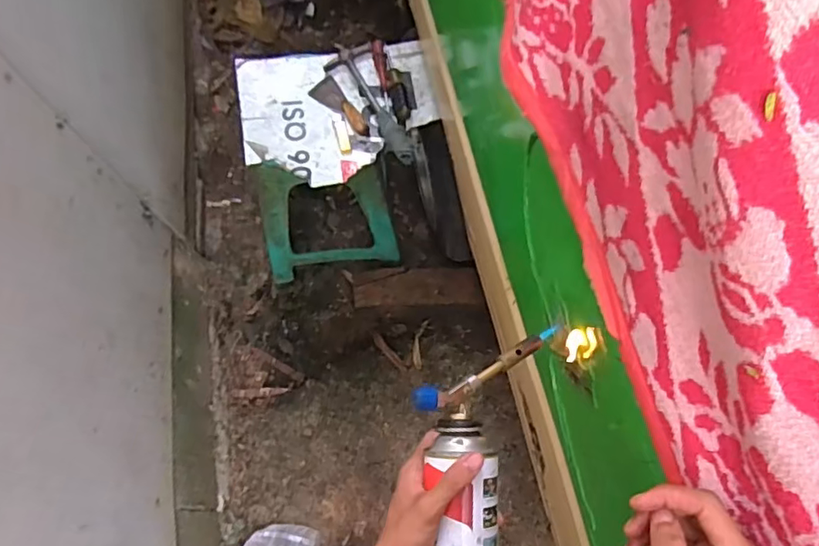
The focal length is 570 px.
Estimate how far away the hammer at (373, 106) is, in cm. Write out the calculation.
Edges: (340, 51), (415, 156)
True size across the line of sight ≈ 24.3 cm
Size in the image = √((415 − 340)² + (156 − 51)²) = 129 px
Distance = focal length × true size ÷ size in the image = 570 × 24.3 ÷ 129 = 107.4 cm
